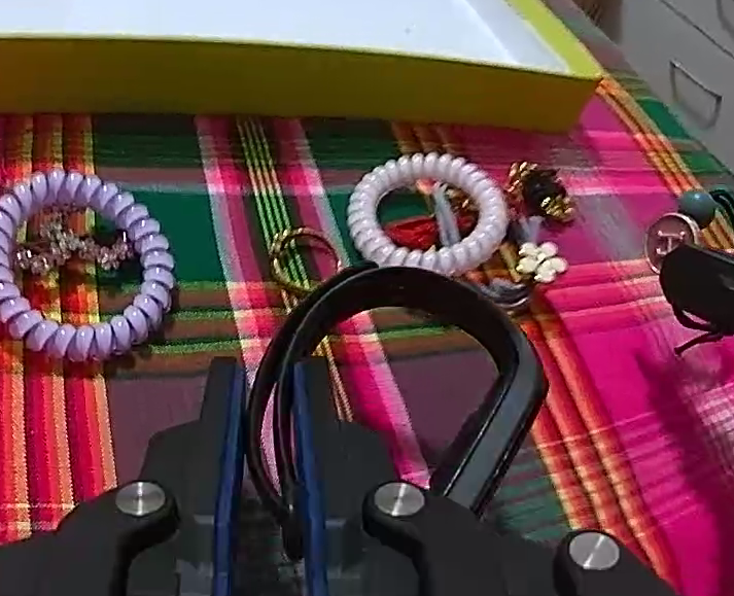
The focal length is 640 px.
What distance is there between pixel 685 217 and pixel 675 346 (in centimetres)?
6.0

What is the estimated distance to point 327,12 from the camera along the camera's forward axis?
0.949 ft

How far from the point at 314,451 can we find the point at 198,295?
0.093 m

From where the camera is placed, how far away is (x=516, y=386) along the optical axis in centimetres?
12.2

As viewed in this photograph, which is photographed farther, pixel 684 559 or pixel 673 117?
pixel 673 117

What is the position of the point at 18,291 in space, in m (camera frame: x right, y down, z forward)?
(-0.087, 0.000, 0.141)

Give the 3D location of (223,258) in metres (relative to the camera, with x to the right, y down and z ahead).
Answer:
(-0.042, -0.011, 0.183)

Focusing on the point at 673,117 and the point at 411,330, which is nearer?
the point at 411,330

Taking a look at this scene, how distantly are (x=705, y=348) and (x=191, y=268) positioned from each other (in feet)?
0.639

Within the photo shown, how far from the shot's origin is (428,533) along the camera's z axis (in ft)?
0.241

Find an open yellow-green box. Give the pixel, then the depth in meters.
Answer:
(248, 78), 0.210 meters

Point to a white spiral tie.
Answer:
(431,213)

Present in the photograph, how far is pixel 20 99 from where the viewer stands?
0.604 ft

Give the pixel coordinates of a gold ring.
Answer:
(300, 253)

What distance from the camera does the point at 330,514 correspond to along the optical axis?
0.258 feet

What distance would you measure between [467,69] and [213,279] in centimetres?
13.5

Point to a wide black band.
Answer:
(507,365)

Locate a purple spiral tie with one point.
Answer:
[76, 266]

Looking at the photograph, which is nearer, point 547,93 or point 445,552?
point 445,552

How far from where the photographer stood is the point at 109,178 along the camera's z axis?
0.613 ft

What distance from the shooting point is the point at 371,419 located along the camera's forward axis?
6.58 inches

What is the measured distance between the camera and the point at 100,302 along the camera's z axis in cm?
16.1
